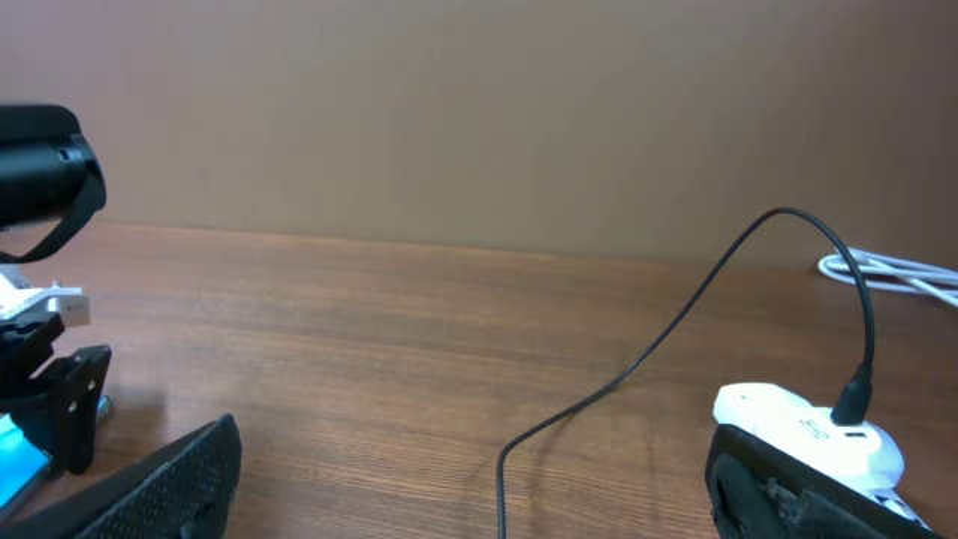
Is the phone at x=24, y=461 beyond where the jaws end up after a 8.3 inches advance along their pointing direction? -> No
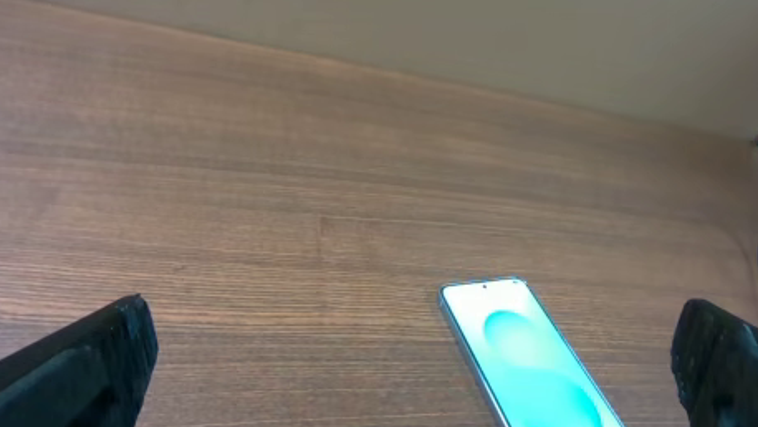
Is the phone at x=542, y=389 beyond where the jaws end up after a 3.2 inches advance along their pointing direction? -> Yes
